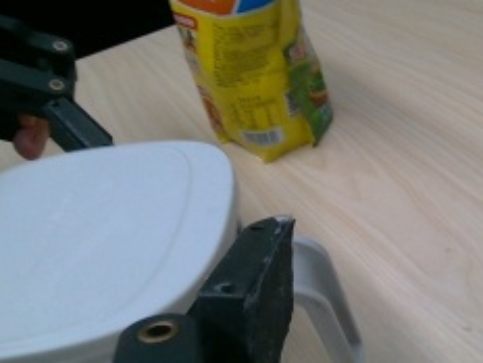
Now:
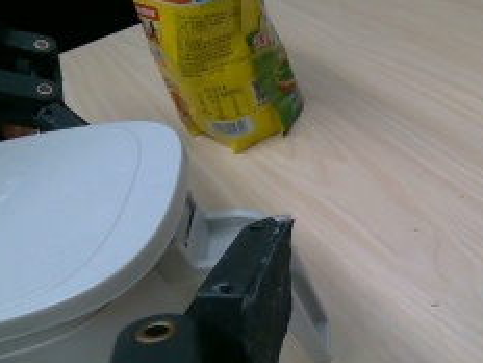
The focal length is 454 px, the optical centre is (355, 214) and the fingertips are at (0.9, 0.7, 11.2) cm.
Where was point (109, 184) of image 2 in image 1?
[162, 208]
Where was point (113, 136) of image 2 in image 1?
[164, 157]
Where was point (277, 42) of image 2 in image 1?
[312, 54]
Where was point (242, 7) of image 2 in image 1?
[281, 20]
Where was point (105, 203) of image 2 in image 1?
[158, 228]
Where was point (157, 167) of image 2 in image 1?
[210, 190]
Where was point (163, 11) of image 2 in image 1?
[202, 21]
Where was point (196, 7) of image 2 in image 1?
[236, 19]
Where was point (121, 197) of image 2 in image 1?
[175, 222]
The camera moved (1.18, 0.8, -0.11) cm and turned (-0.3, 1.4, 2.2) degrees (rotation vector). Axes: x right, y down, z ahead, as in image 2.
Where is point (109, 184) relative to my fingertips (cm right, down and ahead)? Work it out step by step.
Match in image 1: (162, 208)
Lens distortion: small
With the camera's turn undone = (162, 208) rotated by (0.3, -1.4, -2.2) degrees = (149, 213)
Shift in x = 149 - 109 = 40 px
Pixels from centre = 149 - 355 = -206 px
Depth = (focal length * move right - pixels from centre * move ahead) / shift = (454 * 1.18 - (-206) * (-0.11)) / 40 = (535.72 - 22.66) / 40 = 513.06 / 40 = 12.8 cm
Right of the camera = (x - centre x) * depth / focal length = (109 - 355) * 12.8 / 454 = -6.9 cm
Down from the camera = (y - centre y) * depth / focal length = (184 - 214) * 12.8 / 454 = -0.8 cm
Offset = (right, down, depth) - fingertips = (-6.9, -0.8, 12.8) - (0.9, 0.7, 11.2) = (-7.8, -1.5, 1.6) cm
Is that point where the fingertips would close? no
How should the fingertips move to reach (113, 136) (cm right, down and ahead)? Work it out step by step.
Match in image 1: (164, 157)
Lens distortion: small
With the camera's turn undone = (164, 157) rotated by (0.3, -1.4, -2.2) degrees = (149, 162)
Shift in x = 149 - 113 = 36 px
Pixels from centre = 149 - 355 = -206 px
Depth = (focal length * move right - pixels from centre * move ahead) / shift = (454 * 1.18 - (-206) * (-0.11)) / 36 = (535.72 - 22.66) / 36 = 513.06 / 36 = 14.3 cm
Right of the camera = (x - centre x) * depth / focal length = (113 - 355) * 14.3 / 454 = -7.6 cm
Down from the camera = (y - centre y) * depth / focal length = (136 - 214) * 14.3 / 454 = -2.5 cm
Offset = (right, down, depth) - fingertips = (-7.6, -2.5, 14.3) - (0.9, 0.7, 11.2) = (-8.5, -3.2, 3.1) cm
Is that point where the fingertips would close? no
